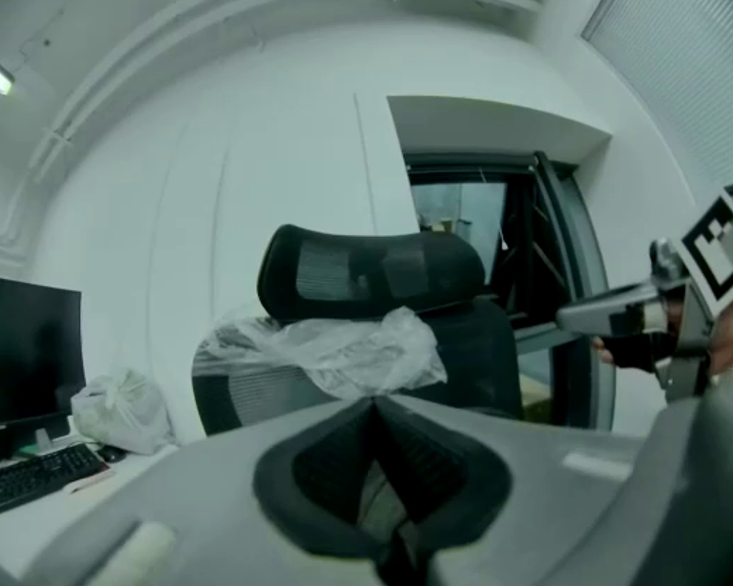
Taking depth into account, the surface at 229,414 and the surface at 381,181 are 23.9 in apart.
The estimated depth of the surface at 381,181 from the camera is 21.6 in.
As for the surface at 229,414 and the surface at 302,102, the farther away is the surface at 302,102.
